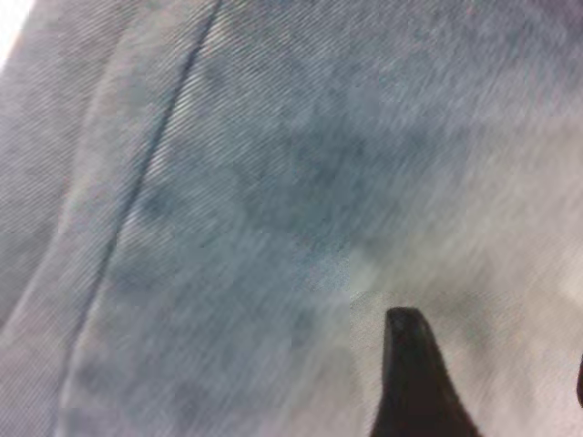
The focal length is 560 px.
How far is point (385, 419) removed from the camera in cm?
8.3

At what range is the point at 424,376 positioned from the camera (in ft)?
0.310

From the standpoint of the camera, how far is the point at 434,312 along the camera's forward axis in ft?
0.461

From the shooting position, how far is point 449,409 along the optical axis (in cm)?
8.5

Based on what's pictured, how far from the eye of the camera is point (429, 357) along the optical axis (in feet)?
0.331

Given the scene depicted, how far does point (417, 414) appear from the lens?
0.083 metres

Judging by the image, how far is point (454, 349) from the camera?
0.142m

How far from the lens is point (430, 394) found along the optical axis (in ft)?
0.292
